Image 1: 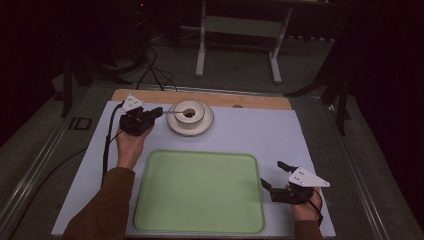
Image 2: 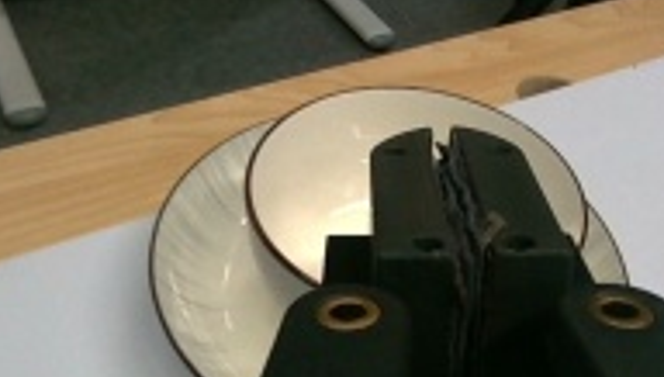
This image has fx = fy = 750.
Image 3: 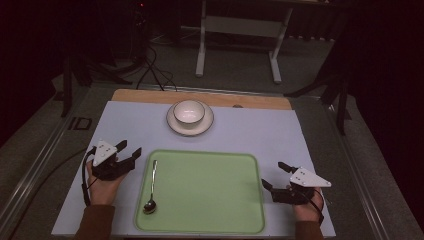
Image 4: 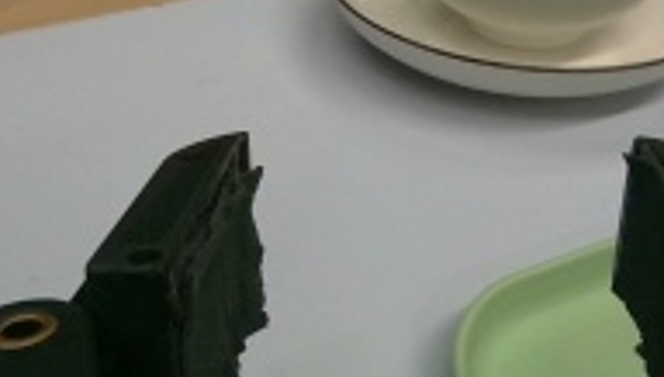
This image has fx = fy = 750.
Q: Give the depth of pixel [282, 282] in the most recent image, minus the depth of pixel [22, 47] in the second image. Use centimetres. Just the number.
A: -129
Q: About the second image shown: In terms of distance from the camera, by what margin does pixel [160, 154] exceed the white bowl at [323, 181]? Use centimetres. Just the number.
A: 11
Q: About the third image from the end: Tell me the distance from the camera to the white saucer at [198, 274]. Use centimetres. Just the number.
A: 28
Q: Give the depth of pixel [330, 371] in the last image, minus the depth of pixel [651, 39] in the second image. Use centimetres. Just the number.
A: -33
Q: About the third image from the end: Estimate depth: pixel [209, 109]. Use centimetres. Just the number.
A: 42
